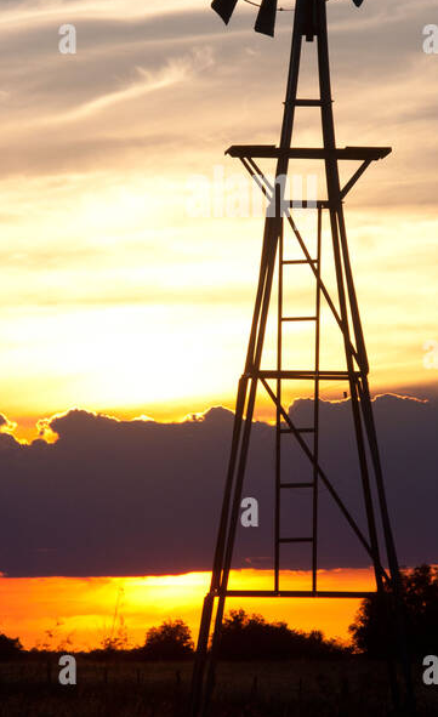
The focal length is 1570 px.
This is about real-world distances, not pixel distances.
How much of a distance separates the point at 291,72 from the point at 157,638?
4028 centimetres

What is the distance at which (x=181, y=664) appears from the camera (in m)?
46.3

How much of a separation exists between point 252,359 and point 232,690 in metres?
14.7

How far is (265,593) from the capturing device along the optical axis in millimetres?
18132

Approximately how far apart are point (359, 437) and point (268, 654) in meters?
38.6

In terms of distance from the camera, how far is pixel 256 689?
3171cm

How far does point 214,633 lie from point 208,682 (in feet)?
2.31

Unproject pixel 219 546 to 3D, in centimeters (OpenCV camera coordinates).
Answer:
(0, 217, 1839)

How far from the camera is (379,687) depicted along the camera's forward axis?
24.2m

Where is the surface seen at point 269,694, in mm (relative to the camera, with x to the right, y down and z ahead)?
(914, 5961, 28351)

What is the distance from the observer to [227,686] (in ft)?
110

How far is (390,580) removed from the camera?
18455 millimetres

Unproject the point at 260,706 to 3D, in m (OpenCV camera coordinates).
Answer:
(0.68, 5.64, 25.92)

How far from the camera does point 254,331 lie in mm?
18593

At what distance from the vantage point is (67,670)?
27.8 meters

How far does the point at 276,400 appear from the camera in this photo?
18564 millimetres
